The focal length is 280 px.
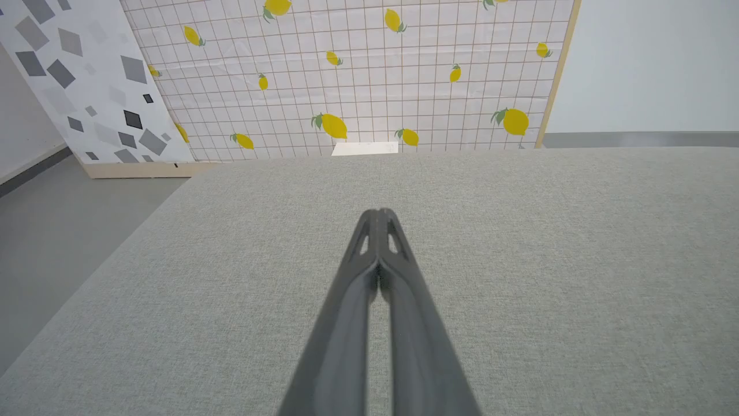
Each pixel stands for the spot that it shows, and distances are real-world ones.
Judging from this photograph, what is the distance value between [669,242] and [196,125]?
1.20m

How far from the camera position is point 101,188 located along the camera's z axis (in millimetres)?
1153

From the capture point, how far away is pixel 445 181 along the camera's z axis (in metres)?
0.37

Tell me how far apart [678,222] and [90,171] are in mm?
1775

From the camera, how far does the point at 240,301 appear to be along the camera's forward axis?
24.8 centimetres

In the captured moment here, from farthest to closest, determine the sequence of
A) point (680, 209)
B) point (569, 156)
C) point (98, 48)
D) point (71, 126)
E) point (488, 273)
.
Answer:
point (71, 126), point (98, 48), point (569, 156), point (680, 209), point (488, 273)

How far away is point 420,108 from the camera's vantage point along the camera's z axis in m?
0.89

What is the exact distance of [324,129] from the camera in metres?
0.95

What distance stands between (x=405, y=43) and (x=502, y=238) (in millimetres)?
688

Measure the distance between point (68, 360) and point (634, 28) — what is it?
141.8 centimetres

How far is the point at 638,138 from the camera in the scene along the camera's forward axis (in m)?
1.04

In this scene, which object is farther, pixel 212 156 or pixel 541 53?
pixel 212 156

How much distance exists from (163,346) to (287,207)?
0.18 m

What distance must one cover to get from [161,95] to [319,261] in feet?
3.28

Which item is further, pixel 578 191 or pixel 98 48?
pixel 98 48

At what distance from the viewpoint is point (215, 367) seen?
0.679 feet

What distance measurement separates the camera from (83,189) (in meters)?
1.16

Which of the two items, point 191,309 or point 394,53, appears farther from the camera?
point 394,53

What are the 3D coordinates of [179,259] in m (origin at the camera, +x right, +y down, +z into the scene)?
(-0.207, 0.068, 0.301)

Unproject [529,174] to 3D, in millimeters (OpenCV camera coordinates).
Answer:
(210, -29, 365)

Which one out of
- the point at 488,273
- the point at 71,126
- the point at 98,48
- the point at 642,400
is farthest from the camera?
the point at 71,126

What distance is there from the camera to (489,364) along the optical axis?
0.19 m

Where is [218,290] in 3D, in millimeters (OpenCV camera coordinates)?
(-141, 88, 260)
